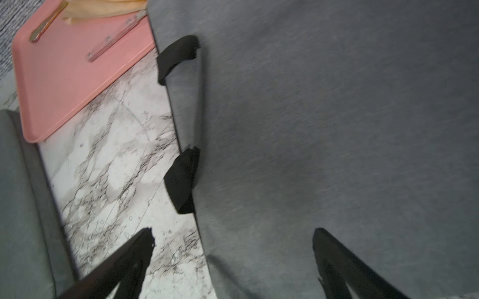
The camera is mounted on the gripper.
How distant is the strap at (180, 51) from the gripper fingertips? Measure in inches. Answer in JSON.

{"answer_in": 7.4}

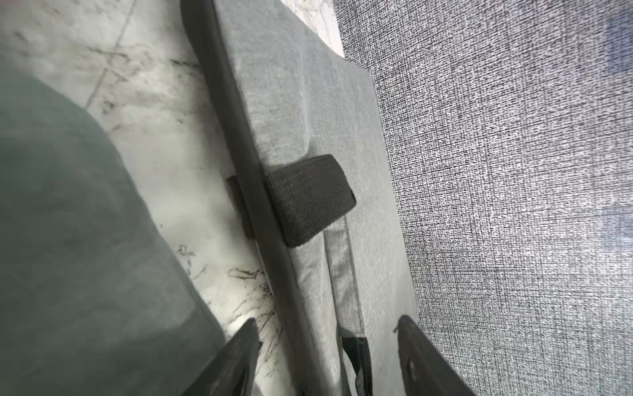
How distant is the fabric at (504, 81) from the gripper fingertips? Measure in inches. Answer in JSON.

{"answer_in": 17.1}

